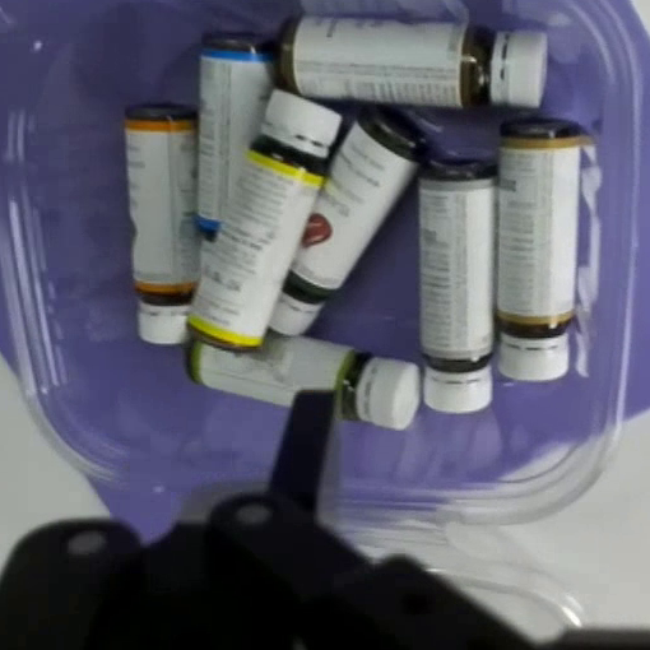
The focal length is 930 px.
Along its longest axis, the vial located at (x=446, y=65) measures 0.079 m.
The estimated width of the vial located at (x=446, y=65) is 0.023 m.
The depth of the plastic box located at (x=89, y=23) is 0.316 m.
